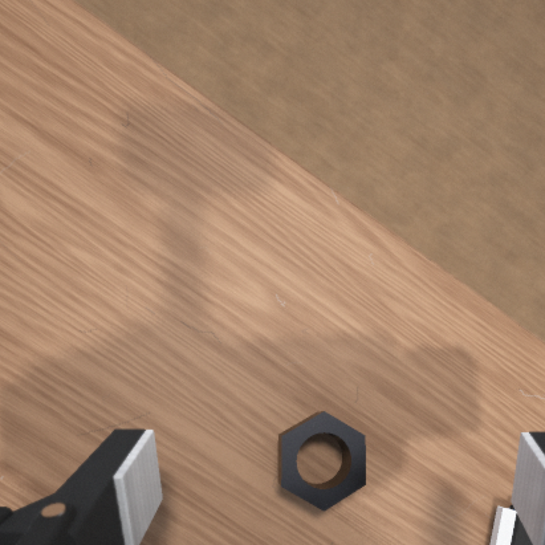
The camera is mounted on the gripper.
alignment move for the nut at [344, 476], in centimeters?

0.3 cm right and 3.0 cm down

Compute the distance between the fingertips and point [308, 527]. Give it in centimeters.

6.7 cm

Would the hand remain short of the nut at [344, 476] following a 5.4 cm forward move along its axis?

No

